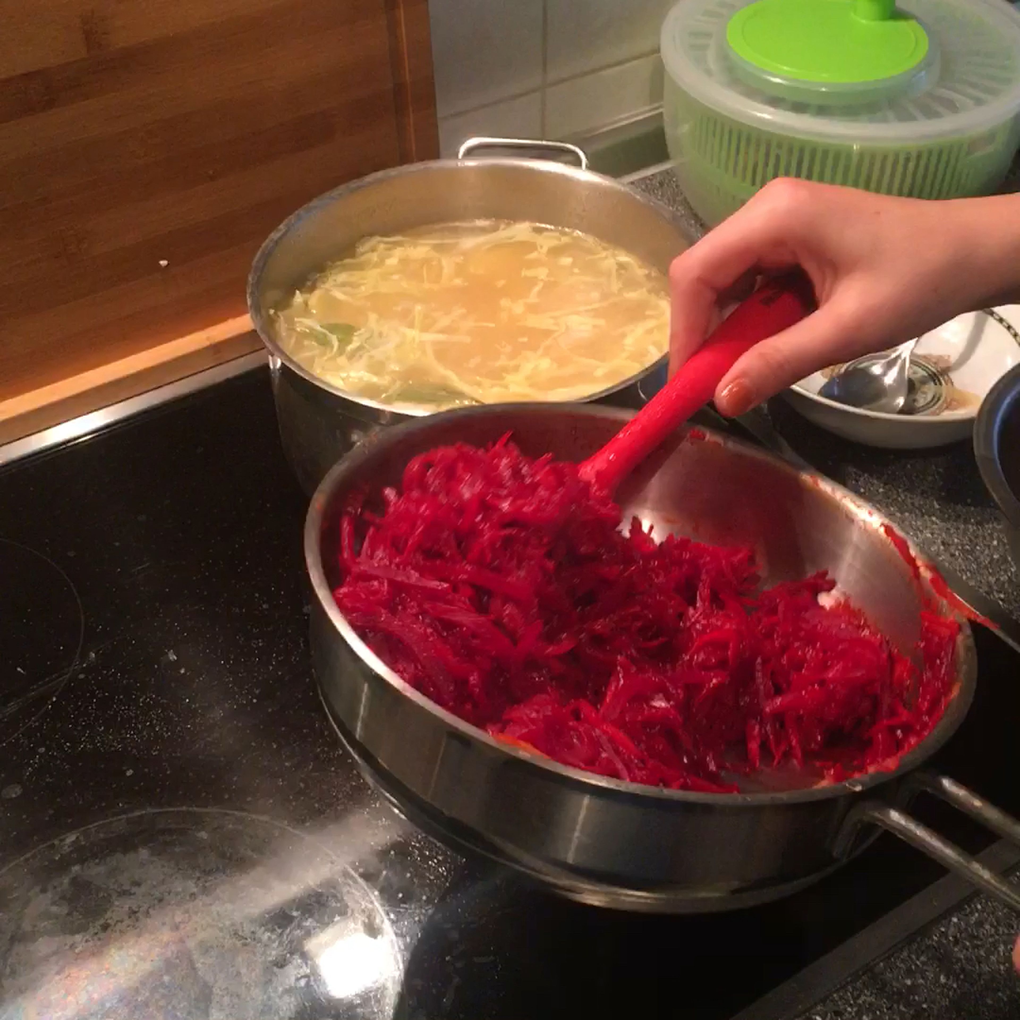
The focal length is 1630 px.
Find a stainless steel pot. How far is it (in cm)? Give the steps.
Location: (419, 206)
Edge pixels: (269, 353), (591, 172)
Size in pixels = sqrt((591 - 269)^2 + (353 - 172)^2) = 369 px
Physical size ≈ 19.9 cm
Depth = focal length * physical size / size in pixels = 1630 * 19.9 / 369 = 87.9 cm
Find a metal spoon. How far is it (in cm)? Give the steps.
Location: (873, 381)
Edge pixels: (826, 399), (909, 367)
Size in pixels = sqrt((909 - 826)^2 + (399 - 367)^2) = 89 px
Physical size ≈ 4.7 cm
Depth = focal length * physical size / size in pixels = 1630 * 4.7 / 89 = 86.1 cm
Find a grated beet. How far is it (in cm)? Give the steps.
Location: (619, 631)
Edge pixels: (344, 545), (930, 728)
Size in pixels = sqrt((930 - 344)^2 + (728 - 545)^2) = 614 px
Physical size ≈ 25.9 cm
Depth = focal length * physical size / size in pixels = 1630 * 25.9 / 614 = 68.8 cm
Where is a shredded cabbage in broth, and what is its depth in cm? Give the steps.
Location: (478, 315)
Edge pixels: (276, 324), (668, 309)
Size in pixels = sqrt((668 - 276)^2 + (324 - 309)^2) = 392 px
Physical size ≈ 21.1 cm
Depth = focal length * physical size / size in pixels = 1630 * 21.1 / 392 = 87.7 cm
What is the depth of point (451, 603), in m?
0.67
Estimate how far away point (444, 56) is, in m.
0.94
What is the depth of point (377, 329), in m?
0.86
